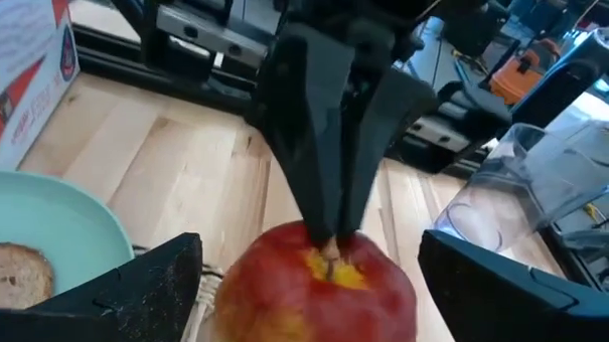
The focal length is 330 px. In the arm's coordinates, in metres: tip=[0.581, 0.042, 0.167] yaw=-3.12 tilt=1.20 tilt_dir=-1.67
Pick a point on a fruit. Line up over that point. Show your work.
Fruit: pixel (316, 292)
Going straight down, the gripper lands at: (308, 252)
Gap right in the picture ≈ 0.002 m
Gap up in the picture ≈ -0.016 m
Picture right, in the arm's axes = (cos(yaw), sin(yaw)) = (cos(-3.12), sin(-3.12)) = (-1.000, -0.022)
Picture up, in the arm's axes = (-sin(yaw), cos(yaw)) = (0.022, -1.000)
Move = gap right × picture right + gap up × picture up = 0.002 × (-1.000, -0.022) + (-0.016) × (0.022, -1.000) = (-0.002, 0.016) m
New position = tip + move = (0.581, 0.042) + (-0.002, 0.016) = (0.579, 0.058) m
Distance to move = √((-0.002)² + 0.016²) = 0.016 m
Already lined up (within 0.02 m)? 0.016 < 0.02, so yes
